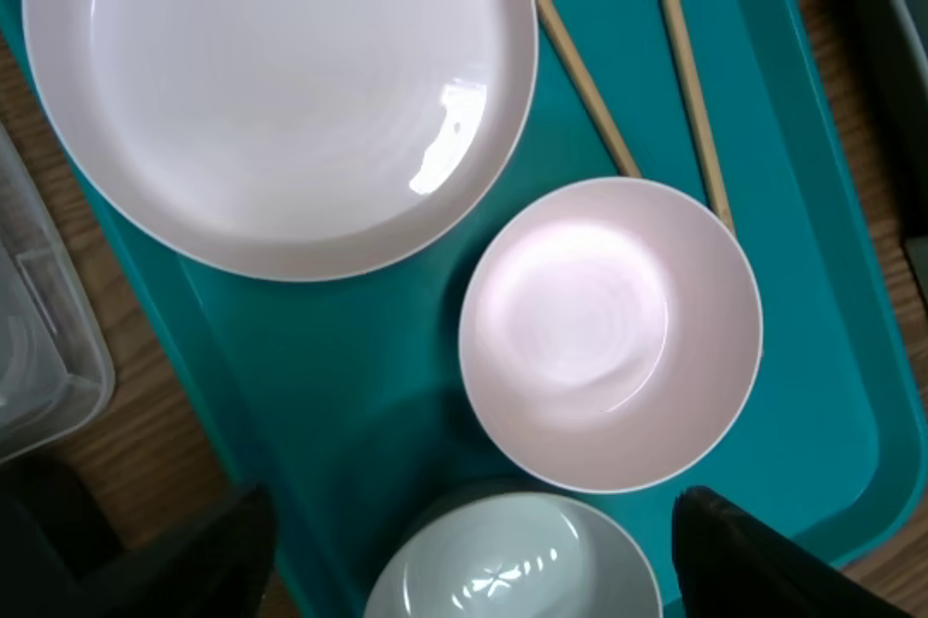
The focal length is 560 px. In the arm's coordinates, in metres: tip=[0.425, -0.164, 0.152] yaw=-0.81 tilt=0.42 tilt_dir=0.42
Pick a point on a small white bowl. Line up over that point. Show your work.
Small white bowl: at (610, 315)
Where the gripper would land: (423, 363)
Error right in the image: about 0.084 m
Error up in the image: about 0.023 m
Image right, in the arm's axes = (cos(yaw), sin(yaw)) = (cos(-0.81), sin(-0.81)) = (0.689, -0.724)
Image up, in the arm's axes = (-sin(yaw), cos(yaw)) = (0.724, 0.689)
Move = error right * image right + error up * image up = 0.084 * (0.689, -0.724) + 0.023 * (0.724, 0.689) = (0.075, -0.045) m
Target = tip + move = (0.425, -0.164) + (0.075, -0.045) = (0.500, -0.209) m
Distance to move = sqrt(0.075^2 + (-0.045)^2) = 0.087 m
Lined up to begin with (within 0.02 m)? 0.087 >= 0.02, so no
